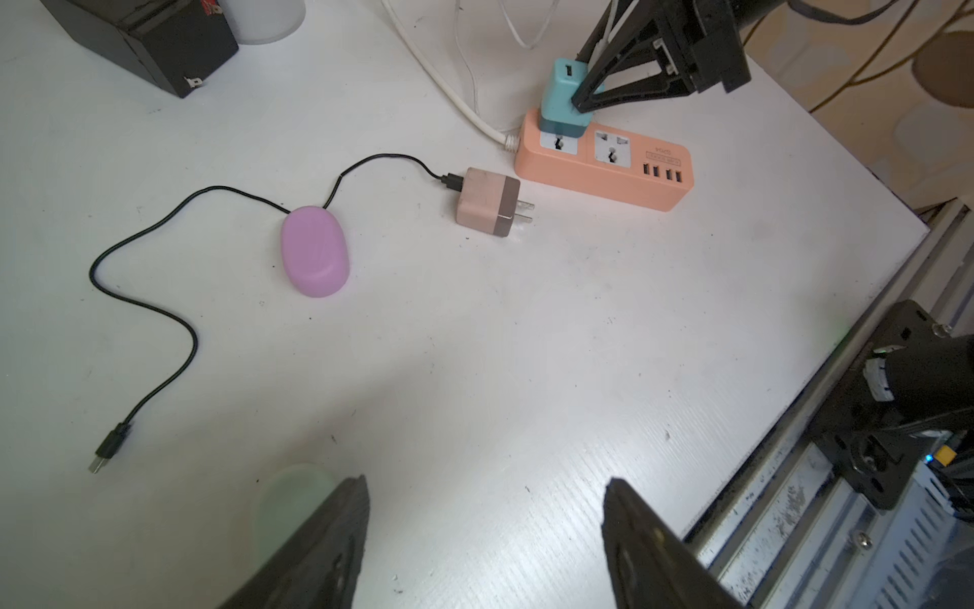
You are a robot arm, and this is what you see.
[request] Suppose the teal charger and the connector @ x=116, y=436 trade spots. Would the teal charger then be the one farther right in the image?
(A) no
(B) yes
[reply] (A)
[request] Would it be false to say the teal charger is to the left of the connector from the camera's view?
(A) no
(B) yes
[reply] (B)
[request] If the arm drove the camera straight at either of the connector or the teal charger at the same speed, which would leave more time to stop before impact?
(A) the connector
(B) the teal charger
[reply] (B)
